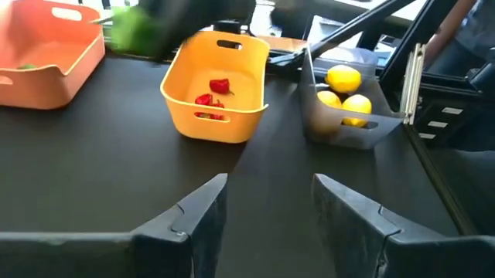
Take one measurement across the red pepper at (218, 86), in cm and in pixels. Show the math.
Real size ~ 3.4 cm
Edges: (209, 86), (229, 86)
Apparent size = 229 - 209 = 20 px
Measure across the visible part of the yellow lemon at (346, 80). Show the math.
Real size ~ 6.3 cm
Edges: (327, 71), (358, 86)
Apparent size = sqrt((358 - 327)**2 + (86 - 71)**2) = 34 px
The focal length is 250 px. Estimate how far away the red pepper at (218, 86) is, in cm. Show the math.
Distance from the camera = focal length * real size / apparent size = 250 * 3.4 / 20 = 42.5 cm
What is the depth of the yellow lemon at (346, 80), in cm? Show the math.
Distance from the camera = focal length * real size / apparent size = 250 * 6.3 / 34 = 46.3 cm
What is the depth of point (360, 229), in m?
0.069
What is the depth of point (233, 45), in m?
0.450
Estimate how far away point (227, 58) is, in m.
0.463
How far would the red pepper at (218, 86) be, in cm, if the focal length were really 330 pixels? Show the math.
Distance from the camera = focal length * real size / apparent size = 330 * 3.4 / 20 = 56.1 cm
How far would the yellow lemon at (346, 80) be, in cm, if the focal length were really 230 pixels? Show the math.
Distance from the camera = focal length * real size / apparent size = 230 * 6.3 / 34 = 42.6 cm
